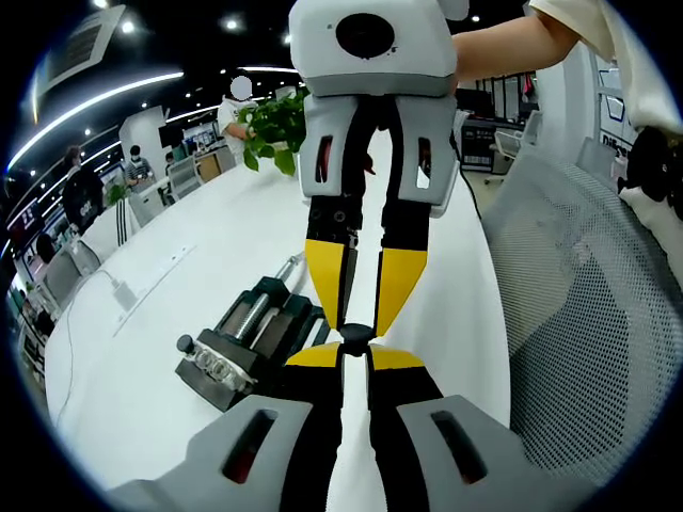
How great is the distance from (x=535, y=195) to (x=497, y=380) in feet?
0.777

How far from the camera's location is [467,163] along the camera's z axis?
86.19 inches

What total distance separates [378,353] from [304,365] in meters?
0.036

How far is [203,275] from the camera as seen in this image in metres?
0.336

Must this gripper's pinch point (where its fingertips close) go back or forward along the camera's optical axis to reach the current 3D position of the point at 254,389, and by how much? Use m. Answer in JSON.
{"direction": "forward", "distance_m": 0.035}

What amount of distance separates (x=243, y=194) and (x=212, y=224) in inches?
7.74

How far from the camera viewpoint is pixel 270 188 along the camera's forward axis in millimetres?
671

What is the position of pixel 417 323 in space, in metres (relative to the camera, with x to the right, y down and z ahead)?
(0.069, 0.075, 0.213)

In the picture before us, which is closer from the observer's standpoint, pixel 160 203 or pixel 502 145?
pixel 502 145

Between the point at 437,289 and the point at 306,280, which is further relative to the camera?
the point at 306,280

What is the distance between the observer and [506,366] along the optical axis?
0.495 feet

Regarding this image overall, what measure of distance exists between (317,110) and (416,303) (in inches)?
8.16

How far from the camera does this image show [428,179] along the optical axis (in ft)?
0.321

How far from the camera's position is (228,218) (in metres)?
0.528

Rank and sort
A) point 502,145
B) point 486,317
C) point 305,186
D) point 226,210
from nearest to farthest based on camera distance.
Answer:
1. point 305,186
2. point 486,317
3. point 226,210
4. point 502,145

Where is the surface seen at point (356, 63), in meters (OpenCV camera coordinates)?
(0.004, -0.084, 0.077)

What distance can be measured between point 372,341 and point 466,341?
9.2cm

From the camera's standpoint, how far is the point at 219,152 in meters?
4.202

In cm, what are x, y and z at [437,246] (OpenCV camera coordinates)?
(12.7, -0.4, 31.0)

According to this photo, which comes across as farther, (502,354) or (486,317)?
(486,317)

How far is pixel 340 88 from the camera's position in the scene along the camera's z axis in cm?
9.6

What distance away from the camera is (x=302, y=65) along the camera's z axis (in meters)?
0.080

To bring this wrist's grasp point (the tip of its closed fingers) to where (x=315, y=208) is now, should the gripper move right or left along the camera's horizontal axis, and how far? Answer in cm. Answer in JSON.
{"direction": "left", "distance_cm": 2.0}

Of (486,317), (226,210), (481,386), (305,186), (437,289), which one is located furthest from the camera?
(226,210)

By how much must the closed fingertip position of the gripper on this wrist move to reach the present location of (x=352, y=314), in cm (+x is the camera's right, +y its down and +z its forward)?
(0.0, 1.1, 12.2)

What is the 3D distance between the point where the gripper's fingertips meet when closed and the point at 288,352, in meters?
0.109
